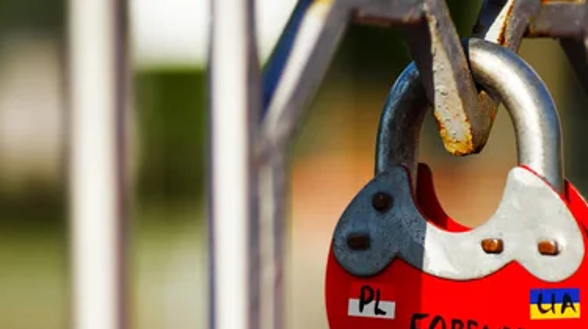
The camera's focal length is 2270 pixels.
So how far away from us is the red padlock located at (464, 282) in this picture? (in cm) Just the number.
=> 62.6
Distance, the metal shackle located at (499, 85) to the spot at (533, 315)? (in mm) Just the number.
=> 68
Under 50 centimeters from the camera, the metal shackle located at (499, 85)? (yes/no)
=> No.
